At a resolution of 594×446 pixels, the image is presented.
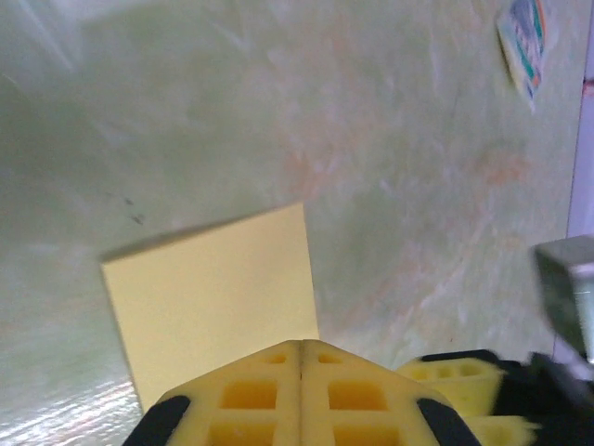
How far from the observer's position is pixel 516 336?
1.455 ft

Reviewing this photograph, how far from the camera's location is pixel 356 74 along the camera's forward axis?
0.676 ft

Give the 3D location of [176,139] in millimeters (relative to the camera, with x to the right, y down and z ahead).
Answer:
(-47, -33, 144)

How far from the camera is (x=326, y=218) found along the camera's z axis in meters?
0.20

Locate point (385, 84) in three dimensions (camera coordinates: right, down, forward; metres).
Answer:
(0.055, -0.085, 0.224)

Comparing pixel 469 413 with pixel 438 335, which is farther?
pixel 438 335

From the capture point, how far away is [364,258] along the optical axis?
0.752 feet

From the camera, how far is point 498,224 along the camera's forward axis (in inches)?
14.34

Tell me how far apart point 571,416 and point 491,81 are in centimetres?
27.6

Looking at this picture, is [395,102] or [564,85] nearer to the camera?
[395,102]

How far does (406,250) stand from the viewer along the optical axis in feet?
0.85

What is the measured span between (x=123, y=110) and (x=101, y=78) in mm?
12

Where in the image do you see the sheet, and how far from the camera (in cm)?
[213, 289], 16.2 cm

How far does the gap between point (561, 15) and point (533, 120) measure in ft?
0.44

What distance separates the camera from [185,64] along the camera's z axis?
0.14 meters

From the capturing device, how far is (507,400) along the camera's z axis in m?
0.16

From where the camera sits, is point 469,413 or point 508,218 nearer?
point 469,413
